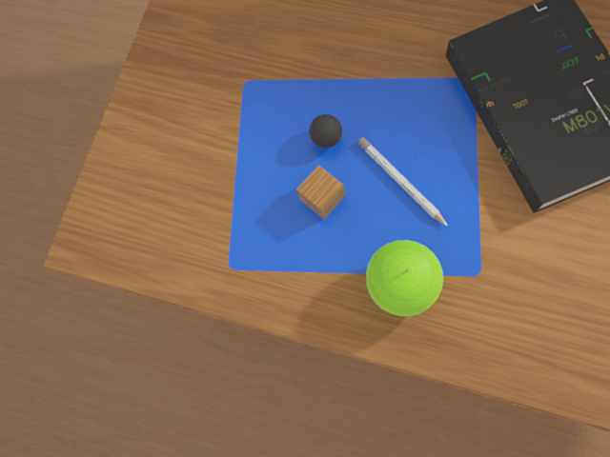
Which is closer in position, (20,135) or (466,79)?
(466,79)

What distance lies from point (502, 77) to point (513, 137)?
0.075m

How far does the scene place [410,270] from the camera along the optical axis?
1.863 feet

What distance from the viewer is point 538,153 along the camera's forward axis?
0.628 m

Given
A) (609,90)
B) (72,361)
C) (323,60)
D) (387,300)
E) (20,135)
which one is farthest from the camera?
(20,135)

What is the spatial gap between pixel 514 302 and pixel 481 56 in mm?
286

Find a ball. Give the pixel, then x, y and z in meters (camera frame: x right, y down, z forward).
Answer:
(325, 130), at (0.024, -0.112, 0.656)

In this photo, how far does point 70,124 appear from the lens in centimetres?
144.6

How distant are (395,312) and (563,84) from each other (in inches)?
12.83

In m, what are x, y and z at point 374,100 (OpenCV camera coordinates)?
(0.085, -0.158, 0.702)

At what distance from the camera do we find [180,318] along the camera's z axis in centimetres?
128.4

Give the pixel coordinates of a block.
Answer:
(321, 191)

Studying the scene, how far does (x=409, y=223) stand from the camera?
65.6 centimetres

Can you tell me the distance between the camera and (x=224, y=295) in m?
0.658

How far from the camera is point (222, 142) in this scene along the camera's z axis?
70.9cm

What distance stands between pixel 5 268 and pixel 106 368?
361 millimetres

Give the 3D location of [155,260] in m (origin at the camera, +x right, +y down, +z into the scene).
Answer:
(-0.177, 0.038, 0.678)

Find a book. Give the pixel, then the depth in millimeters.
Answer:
[541,97], 645 millimeters

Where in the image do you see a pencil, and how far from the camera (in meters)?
[400,180], 0.661 meters

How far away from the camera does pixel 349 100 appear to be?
705mm

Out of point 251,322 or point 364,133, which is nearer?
point 251,322
